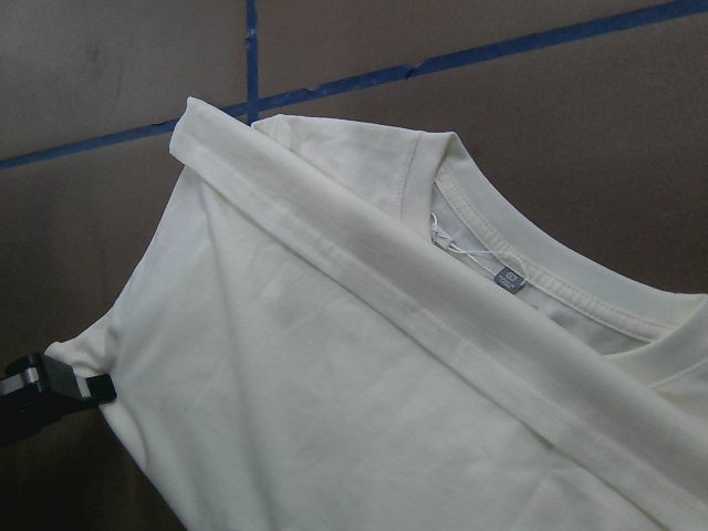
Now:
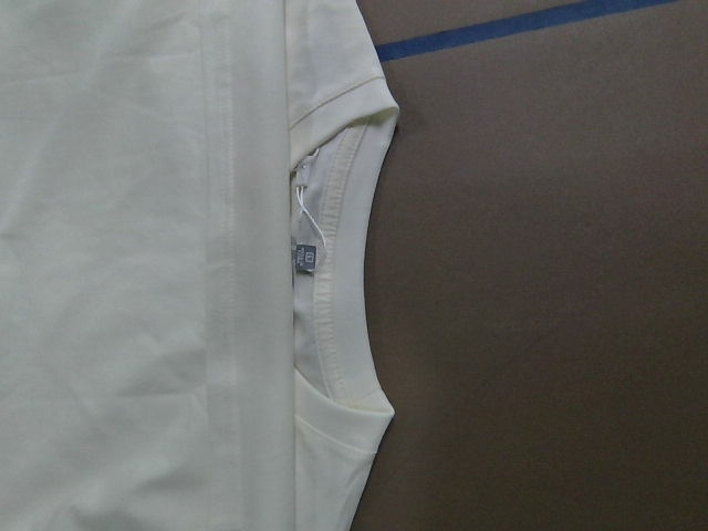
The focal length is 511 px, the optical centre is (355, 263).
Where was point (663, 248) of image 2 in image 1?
out of view
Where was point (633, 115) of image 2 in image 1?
out of view
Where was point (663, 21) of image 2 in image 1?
out of view
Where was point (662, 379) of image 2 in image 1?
out of view
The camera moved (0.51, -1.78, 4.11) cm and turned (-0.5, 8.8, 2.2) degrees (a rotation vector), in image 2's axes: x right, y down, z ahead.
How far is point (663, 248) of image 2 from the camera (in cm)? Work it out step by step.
In image 1: out of view, so can't triangulate
Depth ≈ 24.2 cm
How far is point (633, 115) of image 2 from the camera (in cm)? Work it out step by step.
In image 1: out of view, so can't triangulate
Depth ≈ 25.1 cm
